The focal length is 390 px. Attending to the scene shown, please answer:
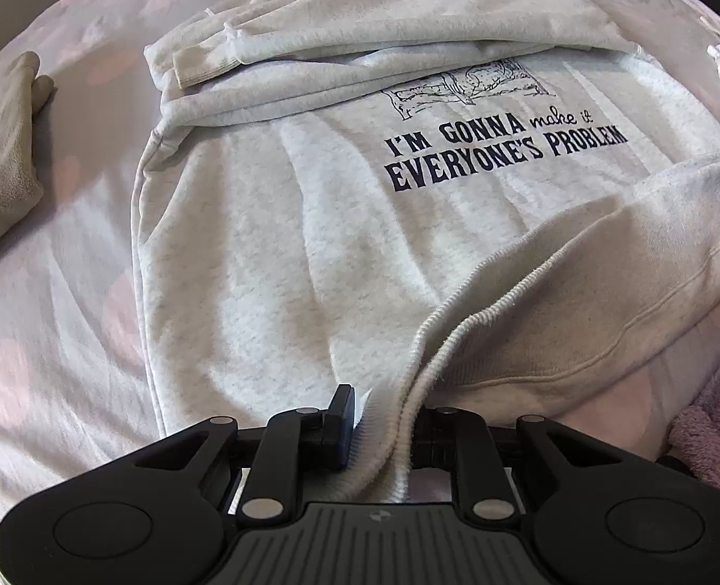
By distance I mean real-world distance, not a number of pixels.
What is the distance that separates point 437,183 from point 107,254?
22.8cm

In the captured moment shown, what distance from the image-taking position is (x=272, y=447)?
0.082m

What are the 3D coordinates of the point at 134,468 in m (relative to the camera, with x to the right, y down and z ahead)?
(-0.046, 0.035, 0.064)

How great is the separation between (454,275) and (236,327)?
0.397 ft

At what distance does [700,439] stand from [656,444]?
0.035m

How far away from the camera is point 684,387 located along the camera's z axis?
0.622ft

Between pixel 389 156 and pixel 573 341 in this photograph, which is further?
pixel 389 156

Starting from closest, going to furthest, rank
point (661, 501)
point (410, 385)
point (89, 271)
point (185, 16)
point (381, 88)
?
1. point (661, 501)
2. point (410, 385)
3. point (89, 271)
4. point (381, 88)
5. point (185, 16)

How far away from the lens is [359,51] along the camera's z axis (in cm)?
26.5

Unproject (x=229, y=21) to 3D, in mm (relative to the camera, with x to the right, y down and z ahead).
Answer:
(-123, -249, 285)

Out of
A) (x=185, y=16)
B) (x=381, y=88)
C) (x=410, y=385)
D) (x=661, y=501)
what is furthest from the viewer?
(x=185, y=16)

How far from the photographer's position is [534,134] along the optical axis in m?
0.253

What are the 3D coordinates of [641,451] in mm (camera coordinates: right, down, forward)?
(170, 96, 179)

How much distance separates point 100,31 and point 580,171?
64.1 centimetres

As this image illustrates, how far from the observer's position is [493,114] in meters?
0.260

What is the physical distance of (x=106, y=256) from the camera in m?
0.233

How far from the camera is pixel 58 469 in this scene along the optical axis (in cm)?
17.6

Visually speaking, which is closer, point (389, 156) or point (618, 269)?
point (618, 269)

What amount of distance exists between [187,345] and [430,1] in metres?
0.346

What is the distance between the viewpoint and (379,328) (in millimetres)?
202

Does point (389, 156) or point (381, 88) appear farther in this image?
point (381, 88)

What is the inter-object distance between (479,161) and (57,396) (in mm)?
323

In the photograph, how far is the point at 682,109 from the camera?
257 millimetres
